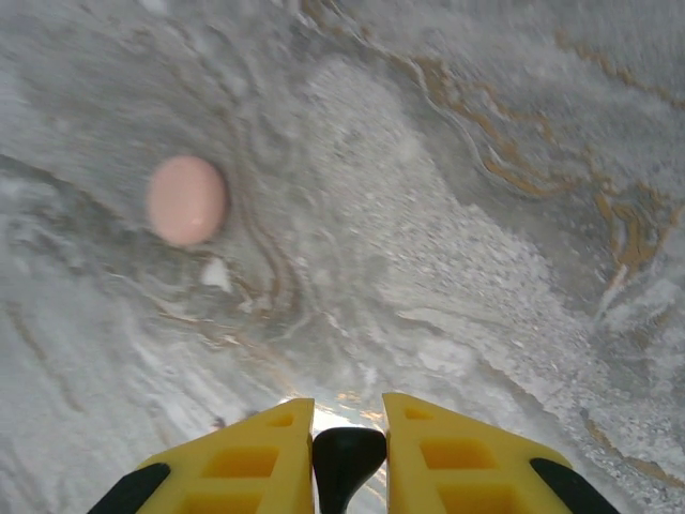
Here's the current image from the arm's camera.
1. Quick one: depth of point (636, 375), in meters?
0.151m
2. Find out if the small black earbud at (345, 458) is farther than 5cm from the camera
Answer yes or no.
yes
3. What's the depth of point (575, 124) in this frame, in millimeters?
158mm
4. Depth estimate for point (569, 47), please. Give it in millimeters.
158mm
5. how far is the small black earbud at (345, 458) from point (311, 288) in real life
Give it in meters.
0.132m
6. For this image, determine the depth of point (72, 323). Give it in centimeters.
30.0cm
